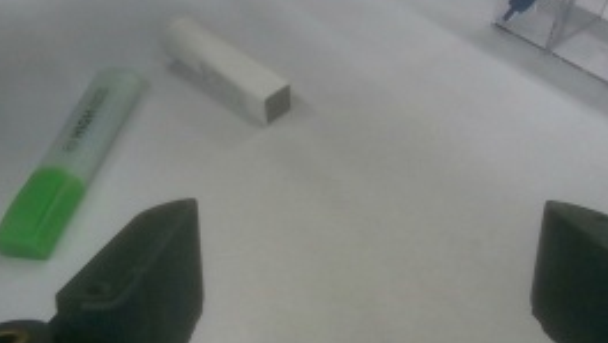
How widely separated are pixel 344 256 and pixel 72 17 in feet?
0.86

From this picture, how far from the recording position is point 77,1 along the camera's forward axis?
1.185 ft

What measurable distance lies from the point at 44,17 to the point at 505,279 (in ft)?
1.09

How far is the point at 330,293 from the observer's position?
7.81 inches

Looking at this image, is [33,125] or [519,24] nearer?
[33,125]

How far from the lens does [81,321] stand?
0.212 ft

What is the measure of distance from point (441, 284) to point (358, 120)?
10.2cm

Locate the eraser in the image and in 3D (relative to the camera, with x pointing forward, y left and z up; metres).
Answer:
(231,74), at (0.266, 0.037, 0.050)

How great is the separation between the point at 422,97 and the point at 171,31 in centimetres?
14.7

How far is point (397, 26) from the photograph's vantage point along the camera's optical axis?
12.65 inches

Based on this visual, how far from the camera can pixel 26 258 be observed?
0.22 metres

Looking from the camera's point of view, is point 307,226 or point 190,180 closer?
point 307,226

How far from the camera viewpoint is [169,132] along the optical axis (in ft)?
0.88

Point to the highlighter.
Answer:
[70,164]

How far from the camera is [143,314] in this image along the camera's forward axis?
7.3 cm

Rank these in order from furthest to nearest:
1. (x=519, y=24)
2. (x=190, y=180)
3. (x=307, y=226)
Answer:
(x=519, y=24) → (x=190, y=180) → (x=307, y=226)

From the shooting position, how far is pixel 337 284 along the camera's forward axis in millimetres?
201

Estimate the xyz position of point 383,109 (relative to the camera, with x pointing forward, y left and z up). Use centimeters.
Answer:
(27.0, -4.3, 3.3)

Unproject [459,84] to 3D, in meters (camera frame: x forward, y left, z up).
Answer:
(0.280, -0.087, 0.049)
